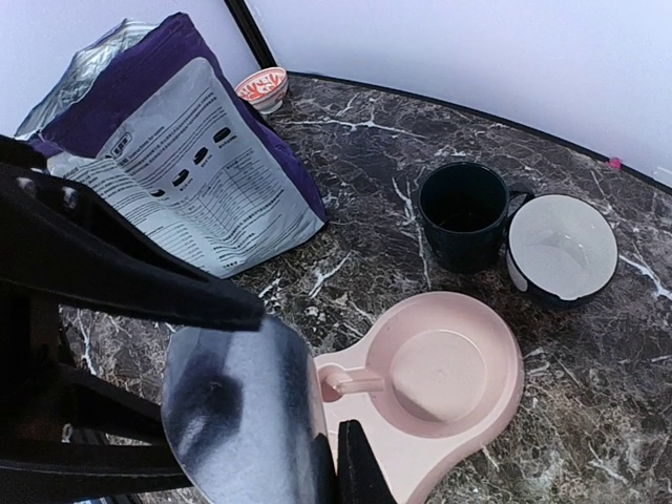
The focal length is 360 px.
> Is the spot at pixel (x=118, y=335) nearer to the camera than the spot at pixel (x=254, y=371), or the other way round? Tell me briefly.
The spot at pixel (x=254, y=371), I think.
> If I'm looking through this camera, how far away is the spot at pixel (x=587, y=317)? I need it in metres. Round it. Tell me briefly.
The camera is 0.29 metres from the spot at pixel (x=587, y=317).
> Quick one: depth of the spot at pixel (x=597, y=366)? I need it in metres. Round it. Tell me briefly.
It's 0.26 metres away.
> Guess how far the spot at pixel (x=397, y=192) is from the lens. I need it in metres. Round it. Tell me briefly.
Estimated at 0.45 metres.
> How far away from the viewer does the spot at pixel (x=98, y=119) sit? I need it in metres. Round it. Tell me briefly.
That's 0.23 metres.
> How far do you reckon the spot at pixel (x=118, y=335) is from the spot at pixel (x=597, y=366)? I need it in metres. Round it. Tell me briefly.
roughly 0.62 metres
